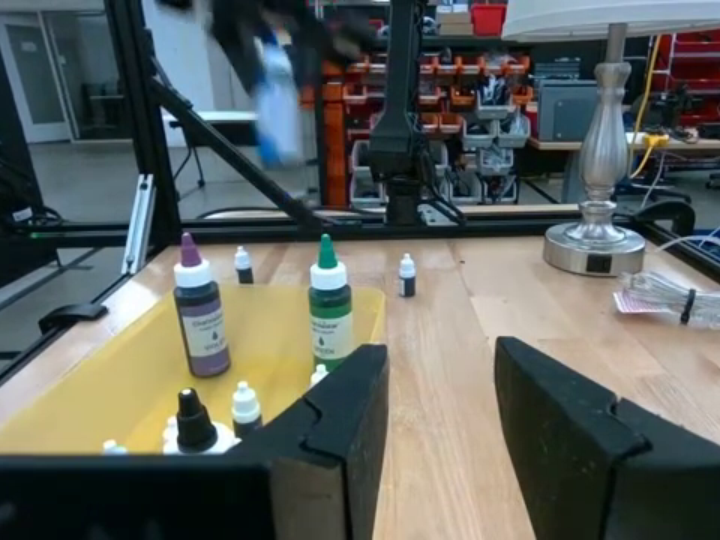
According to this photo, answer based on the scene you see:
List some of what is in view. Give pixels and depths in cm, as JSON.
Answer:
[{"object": "purple bottle", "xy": [201, 324], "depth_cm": 39.3}]

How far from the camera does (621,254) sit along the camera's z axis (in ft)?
1.827

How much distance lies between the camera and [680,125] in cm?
257.4

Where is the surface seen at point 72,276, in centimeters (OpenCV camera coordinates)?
(-171.7, 4.0, 302.4)

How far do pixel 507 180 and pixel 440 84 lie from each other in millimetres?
545

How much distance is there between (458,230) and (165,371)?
1.546ft

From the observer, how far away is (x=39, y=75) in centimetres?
482.7

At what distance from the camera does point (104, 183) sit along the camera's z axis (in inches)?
153.56

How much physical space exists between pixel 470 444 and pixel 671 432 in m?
0.282

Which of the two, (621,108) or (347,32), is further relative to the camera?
(621,108)

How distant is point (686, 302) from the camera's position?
0.456 meters

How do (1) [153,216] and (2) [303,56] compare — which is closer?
(2) [303,56]

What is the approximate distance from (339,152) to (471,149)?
71.5 cm

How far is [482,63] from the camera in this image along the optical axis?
2.048 metres

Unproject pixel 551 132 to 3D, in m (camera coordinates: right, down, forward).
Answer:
(0.872, -0.626, 2.143)

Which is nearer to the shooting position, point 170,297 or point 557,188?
point 170,297

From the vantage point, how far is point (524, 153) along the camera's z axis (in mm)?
2325

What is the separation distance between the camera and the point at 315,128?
2.581 m
